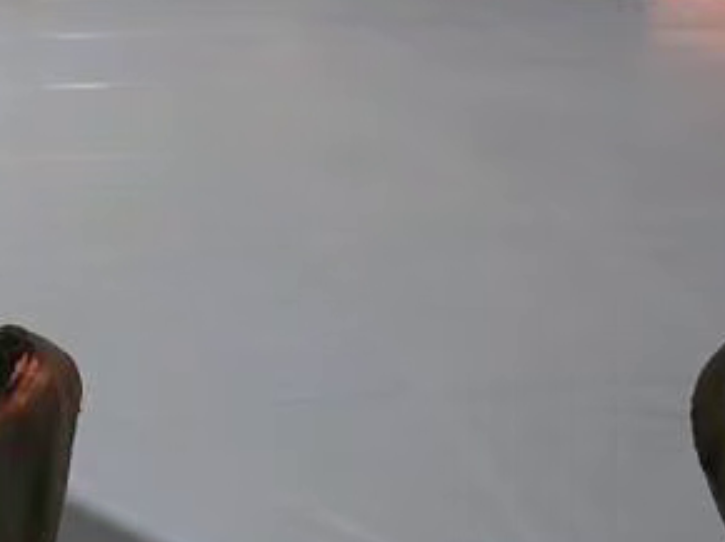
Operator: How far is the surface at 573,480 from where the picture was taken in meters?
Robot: 0.30
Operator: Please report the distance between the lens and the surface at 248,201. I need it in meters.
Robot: 0.46
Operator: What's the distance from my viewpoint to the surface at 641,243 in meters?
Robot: 0.44
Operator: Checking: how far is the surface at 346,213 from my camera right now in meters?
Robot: 0.45
